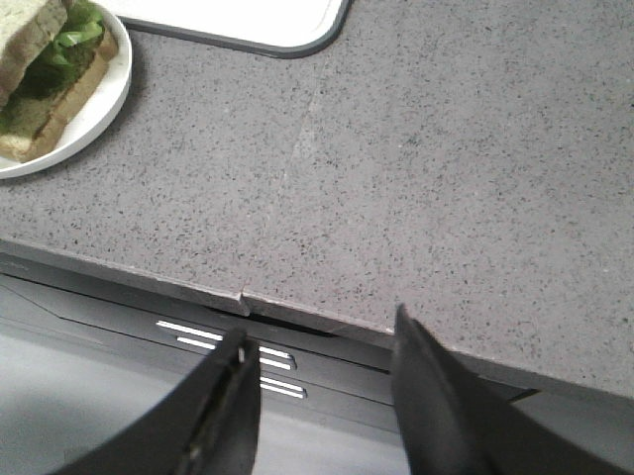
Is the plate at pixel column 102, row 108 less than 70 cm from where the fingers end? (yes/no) yes
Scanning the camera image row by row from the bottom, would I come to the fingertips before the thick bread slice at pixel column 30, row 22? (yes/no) yes
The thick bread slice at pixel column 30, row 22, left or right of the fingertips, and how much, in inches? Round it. left: 8 in
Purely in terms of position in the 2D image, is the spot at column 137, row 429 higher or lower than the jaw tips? lower
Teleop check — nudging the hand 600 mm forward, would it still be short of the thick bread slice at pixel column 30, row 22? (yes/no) no
